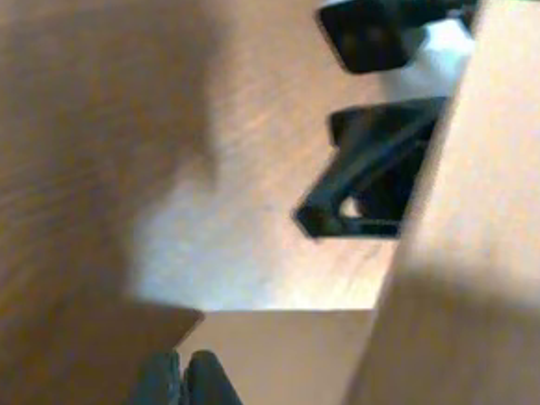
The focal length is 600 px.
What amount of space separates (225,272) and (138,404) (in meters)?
0.274

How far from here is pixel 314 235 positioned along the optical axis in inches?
10.70

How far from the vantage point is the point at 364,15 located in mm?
284

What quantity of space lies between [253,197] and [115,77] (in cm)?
13.5

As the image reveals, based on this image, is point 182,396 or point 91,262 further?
point 91,262

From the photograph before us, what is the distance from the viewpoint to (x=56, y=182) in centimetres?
23.9

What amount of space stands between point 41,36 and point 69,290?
10.6 cm

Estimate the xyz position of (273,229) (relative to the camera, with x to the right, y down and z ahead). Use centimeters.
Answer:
(0.1, 1.7, 40.4)

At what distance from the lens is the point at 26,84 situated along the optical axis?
9.05 inches

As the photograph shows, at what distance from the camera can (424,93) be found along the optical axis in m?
0.303

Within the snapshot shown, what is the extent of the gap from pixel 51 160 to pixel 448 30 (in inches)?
7.54

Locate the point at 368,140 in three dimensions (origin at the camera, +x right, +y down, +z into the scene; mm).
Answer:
(45, -29, 287)

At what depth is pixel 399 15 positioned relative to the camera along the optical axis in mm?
282

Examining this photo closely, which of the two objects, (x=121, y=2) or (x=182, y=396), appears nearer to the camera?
(x=182, y=396)

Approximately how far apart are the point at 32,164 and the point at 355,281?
0.346m

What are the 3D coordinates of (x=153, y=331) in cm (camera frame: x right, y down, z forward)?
(-5.6, 6.1, 28.4)

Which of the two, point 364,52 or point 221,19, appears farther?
point 221,19

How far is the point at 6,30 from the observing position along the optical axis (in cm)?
22.4

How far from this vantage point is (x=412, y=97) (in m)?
0.307

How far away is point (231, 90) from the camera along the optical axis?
1.230 ft

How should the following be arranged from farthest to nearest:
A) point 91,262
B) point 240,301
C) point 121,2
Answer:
1. point 240,301
2. point 121,2
3. point 91,262

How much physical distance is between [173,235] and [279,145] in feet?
0.473

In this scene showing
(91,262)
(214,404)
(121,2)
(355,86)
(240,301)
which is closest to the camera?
(214,404)
